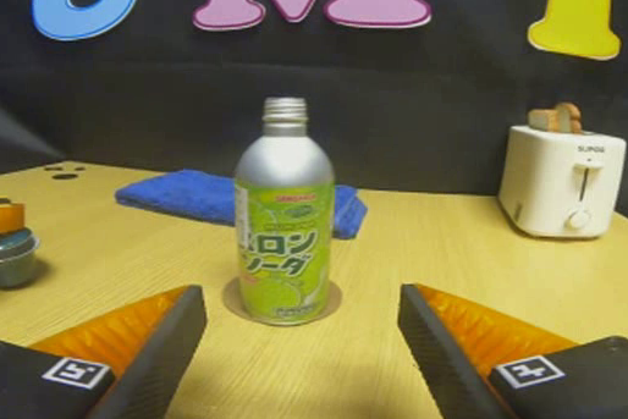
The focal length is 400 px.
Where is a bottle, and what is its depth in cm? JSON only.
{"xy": [286, 167], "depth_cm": 23.8}
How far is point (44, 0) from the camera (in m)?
0.653
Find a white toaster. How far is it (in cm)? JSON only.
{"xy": [563, 167], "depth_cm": 38.2}
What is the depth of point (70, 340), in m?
0.096
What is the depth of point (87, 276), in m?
0.319
